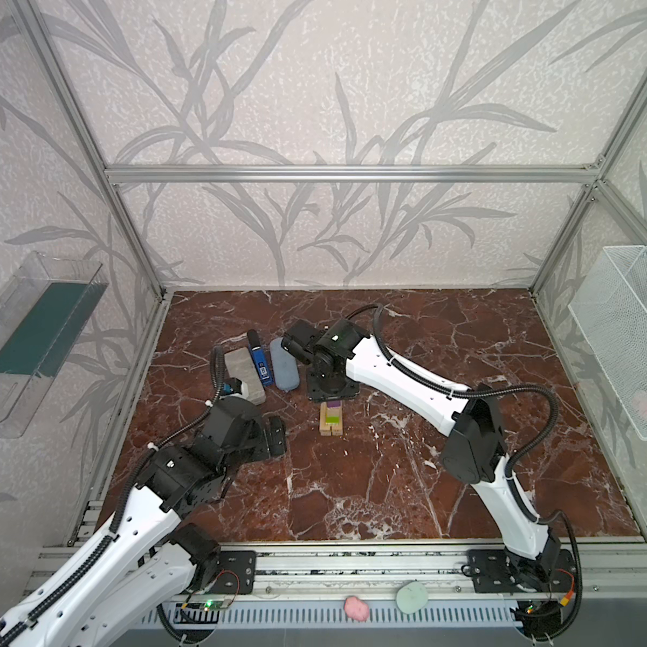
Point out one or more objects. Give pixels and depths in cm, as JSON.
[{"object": "pink putty blob", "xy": [357, 610], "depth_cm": 69.4}, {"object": "green sheet in bin", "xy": [49, 331], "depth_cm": 65.7}, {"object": "aluminium front rail", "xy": [367, 572], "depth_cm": 76.6}, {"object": "green putty blob", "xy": [412, 598], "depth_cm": 70.5}, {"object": "pink object in basket", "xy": [644, 400], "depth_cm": 77.1}]
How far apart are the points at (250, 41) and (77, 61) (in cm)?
35.1
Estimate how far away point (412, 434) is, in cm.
93.8
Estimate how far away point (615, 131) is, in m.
0.901
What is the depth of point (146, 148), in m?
0.937
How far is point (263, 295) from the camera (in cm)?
122.8
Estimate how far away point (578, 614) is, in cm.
70.5
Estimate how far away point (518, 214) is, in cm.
109.7
